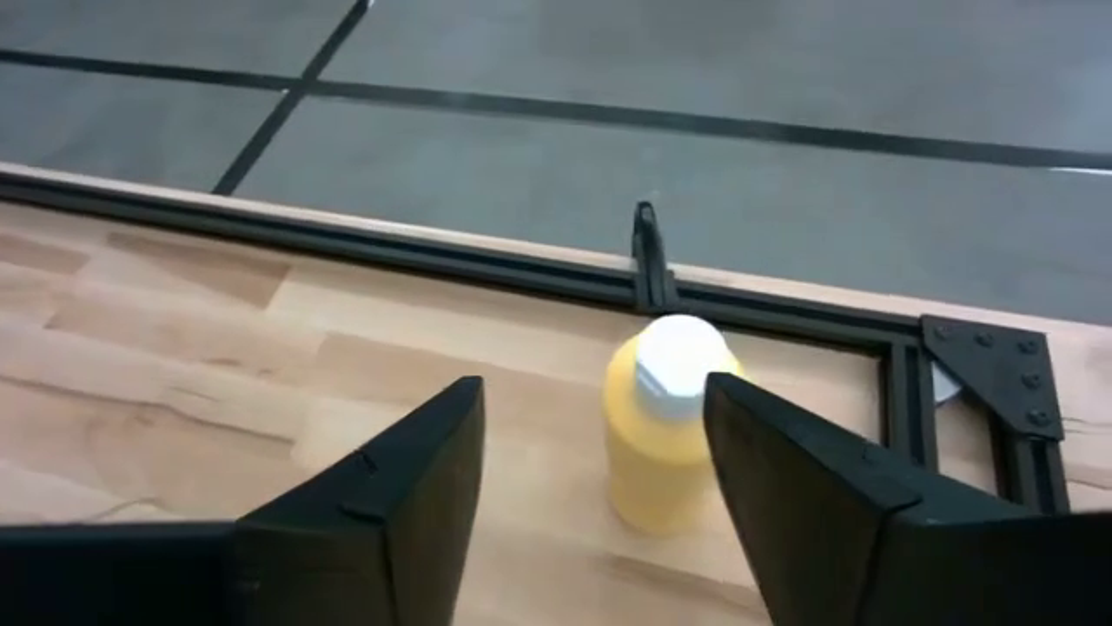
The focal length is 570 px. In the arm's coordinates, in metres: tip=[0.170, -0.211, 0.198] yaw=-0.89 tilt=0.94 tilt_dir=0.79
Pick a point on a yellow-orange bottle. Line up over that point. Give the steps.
Yellow-orange bottle: pixel (669, 426)
Spot straight below the gripper: (640, 574)
Error right in the picture: about 0.015 m
Error up in the picture: about 0.024 m
Picture right, in the arm's axes = (cos(yaw), sin(yaw)) = (cos(-0.89), sin(-0.89)) = (0.629, -0.777)
Picture up, in the arm's axes = (-sin(yaw), cos(yaw)) = (0.777, 0.629)
Move = error right * picture right + error up * picture up = 0.015 * (0.629, -0.777) + 0.024 * (0.777, 0.629) = (0.028, 0.003) m
Target = tip + move = (0.170, -0.211) + (0.028, 0.003) = (0.198, -0.208) m
Length of the move = sqrt(0.028^2 + 0.003^2) = 0.028 m
Lined up to begin with (within 0.02 m)? 0.028 >= 0.02, so no
